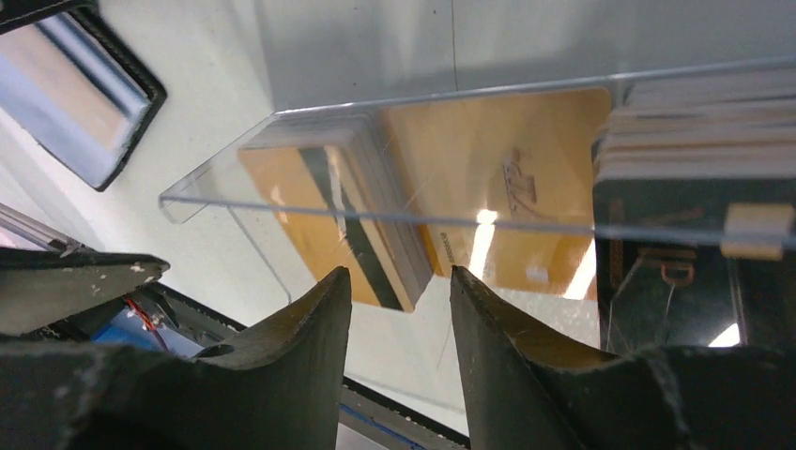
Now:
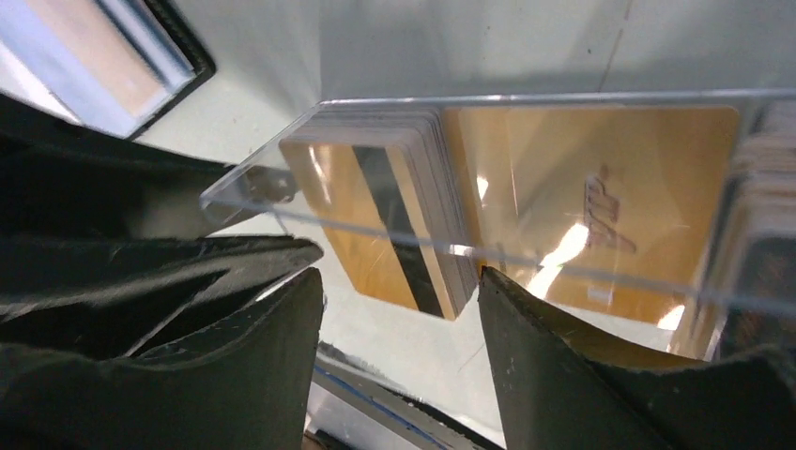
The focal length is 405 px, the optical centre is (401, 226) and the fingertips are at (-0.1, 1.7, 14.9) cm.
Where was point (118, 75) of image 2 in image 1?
[88, 113]
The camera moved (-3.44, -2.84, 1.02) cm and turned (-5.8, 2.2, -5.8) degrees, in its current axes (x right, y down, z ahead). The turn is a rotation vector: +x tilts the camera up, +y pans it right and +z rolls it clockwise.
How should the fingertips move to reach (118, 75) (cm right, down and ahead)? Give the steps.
Same point in image 1: (88, 113)
Lens distortion: small
Corrected for the turn = (88, 113) rotated by (5.8, -2.2, 5.8) degrees = (66, 28)
Shift in x = 66 − 118 = -52 px
Pixels from centre = 66 − 401 = -335 px
Depth = (focal length × move right − pixels from centre × move ahead) ÷ shift = (405 × (-3.44) − (-335) × 1.02) ÷ (-52) = (-1393.2 − (-341.7)) ÷ (-52) = -1051.5 ÷ (-52) = 20.2 cm
Right of the camera ≈ -14.3 cm
Down from the camera ≈ -7.7 cm
Offset = (right, down, depth) − fingertips = (-14.3, -7.7, 20.2) − (-0.1, 1.7, 14.9) = (-14.2, -9.4, 5.3) cm
If I closed now, would that point be between the fingertips? no
